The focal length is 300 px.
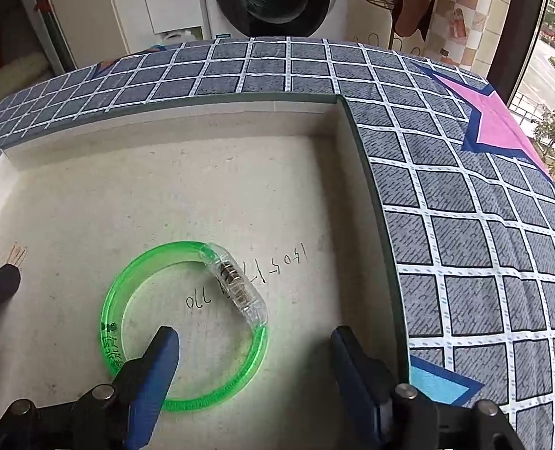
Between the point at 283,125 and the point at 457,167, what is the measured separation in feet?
0.425

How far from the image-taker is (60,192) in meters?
0.181

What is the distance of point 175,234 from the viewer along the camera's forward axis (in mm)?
157

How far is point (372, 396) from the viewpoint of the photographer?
70mm

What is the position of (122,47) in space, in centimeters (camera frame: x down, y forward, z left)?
(-68.4, 87.1, 54.9)

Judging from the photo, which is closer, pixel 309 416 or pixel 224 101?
pixel 309 416

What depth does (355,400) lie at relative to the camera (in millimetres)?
78

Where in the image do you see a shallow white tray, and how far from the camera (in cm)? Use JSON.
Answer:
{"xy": [349, 138], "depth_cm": 16.3}

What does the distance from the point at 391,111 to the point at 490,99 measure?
171mm

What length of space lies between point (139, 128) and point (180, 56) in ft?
0.554

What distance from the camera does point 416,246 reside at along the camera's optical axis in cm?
15.6

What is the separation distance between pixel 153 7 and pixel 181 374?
146.3 centimetres

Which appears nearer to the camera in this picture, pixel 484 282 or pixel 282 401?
pixel 282 401

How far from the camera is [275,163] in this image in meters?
0.187

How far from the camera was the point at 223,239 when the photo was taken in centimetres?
15.5

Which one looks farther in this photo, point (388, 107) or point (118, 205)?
point (388, 107)

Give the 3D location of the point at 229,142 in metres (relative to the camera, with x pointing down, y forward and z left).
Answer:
(-0.057, 0.199, 0.032)

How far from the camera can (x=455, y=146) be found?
20.8 centimetres

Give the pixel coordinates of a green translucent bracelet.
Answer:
(114,294)
